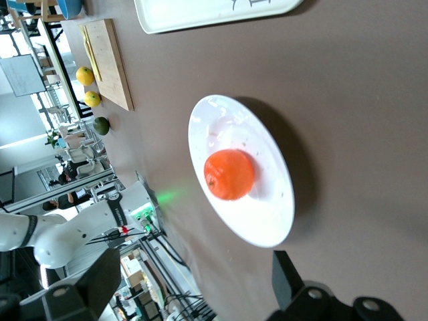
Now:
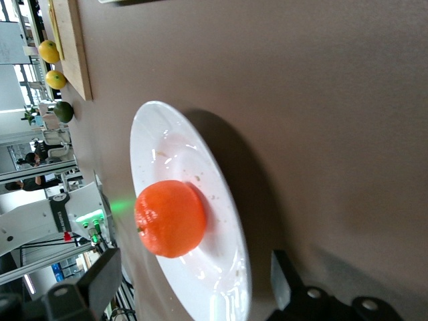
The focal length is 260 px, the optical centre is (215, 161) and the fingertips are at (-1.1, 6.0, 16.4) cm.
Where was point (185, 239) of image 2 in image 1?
[242, 184]
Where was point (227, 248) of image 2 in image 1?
[271, 186]
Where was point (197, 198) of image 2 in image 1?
[246, 157]
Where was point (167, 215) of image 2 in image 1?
[229, 169]
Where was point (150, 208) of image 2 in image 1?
[217, 167]
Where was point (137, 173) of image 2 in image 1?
[194, 153]
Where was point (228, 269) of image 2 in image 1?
[274, 200]
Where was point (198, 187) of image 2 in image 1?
[245, 150]
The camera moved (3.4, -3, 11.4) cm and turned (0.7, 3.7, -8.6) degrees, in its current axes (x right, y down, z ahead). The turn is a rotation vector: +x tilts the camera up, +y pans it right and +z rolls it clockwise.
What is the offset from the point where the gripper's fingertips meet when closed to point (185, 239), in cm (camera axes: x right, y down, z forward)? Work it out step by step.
In image 1: (242, 184)
Lens distortion: small
Without the rotation = (242, 184) rotated by (-0.7, -3.7, 8.6) degrees = (221, 190)
Shift in y = 190 - 239 = -49 px
Pixels from centre = 190 - 161 = 29 px
Depth = (focal length × move down - pixels from centre × move ahead) / shift = (260 × (-3) - 29 × 11.4) / (-49) = (-780 - 330.6) / (-49) = -1110.6 / (-49) = 22.7 cm
Right of the camera = (x - centre x) × depth / focal length = (185 - 215) × 22.7 / 260 = -2.6 cm
Down from the camera = (y - centre y) × depth / focal length = (239 - 161) × 22.7 / 260 = 6.8 cm
Offset = (right, down, depth) - fingertips = (-2.6, 6.8, 22.7) - (-1.1, 6.0, 16.4) = (-1.5, 0.8, 6.3) cm
Between the fingers? no
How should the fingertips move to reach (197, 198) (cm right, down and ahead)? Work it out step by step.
In image 1: (246, 157)
Lens distortion: small
Without the rotation = (246, 157) rotated by (-0.7, -3.7, 8.6) degrees = (229, 164)
Shift in y = 164 - 198 = -34 px
Pixels from centre = 164 - 161 = 3 px
Depth = (focal length × move down - pixels from centre × move ahead) / shift = (260 × (-3) - 3 × 11.4) / (-34) = (-780 - 34.2) / (-34) = -814.2 / (-34) = 23.9 cm
Right of the camera = (x - centre x) × depth / focal length = (197 - 215) × 23.9 / 260 = -1.7 cm
Down from the camera = (y - centre y) × depth / focal length = (198 - 161) × 23.9 / 260 = 3.4 cm
Offset = (right, down, depth) - fingertips = (-1.7, 3.4, 23.9) - (-1.1, 6.0, 16.4) = (-0.6, -2.6, 7.5) cm
Between the fingers? no
